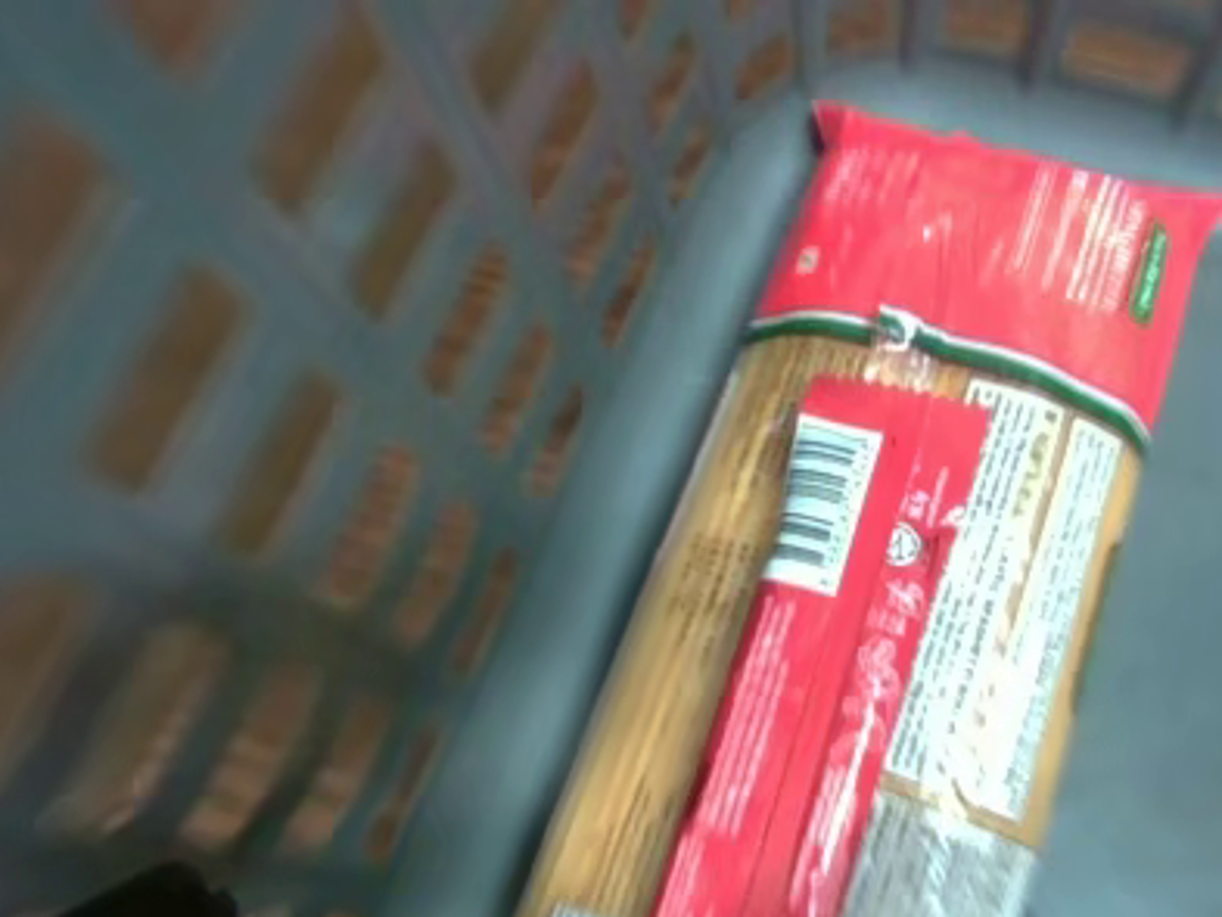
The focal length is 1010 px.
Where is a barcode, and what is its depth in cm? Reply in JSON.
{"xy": [831, 464], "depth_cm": 18.1}
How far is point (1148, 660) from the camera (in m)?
0.204
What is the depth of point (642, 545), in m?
0.215
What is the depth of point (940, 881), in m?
0.167
